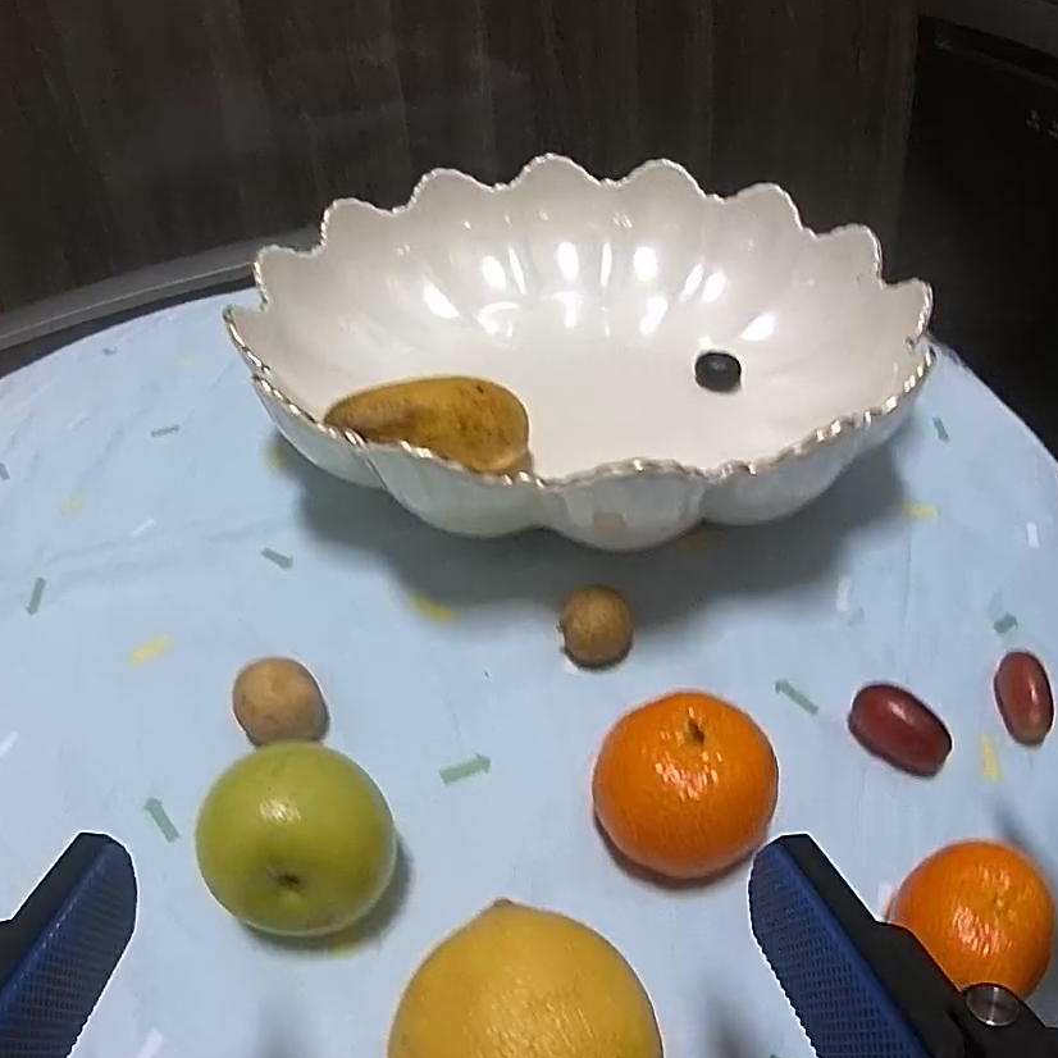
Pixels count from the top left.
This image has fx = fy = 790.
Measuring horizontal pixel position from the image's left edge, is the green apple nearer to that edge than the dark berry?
Yes

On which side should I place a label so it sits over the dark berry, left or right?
Right

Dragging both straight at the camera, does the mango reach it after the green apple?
Yes

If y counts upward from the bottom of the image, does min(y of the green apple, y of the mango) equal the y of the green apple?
Yes

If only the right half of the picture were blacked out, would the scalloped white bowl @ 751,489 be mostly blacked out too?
Yes

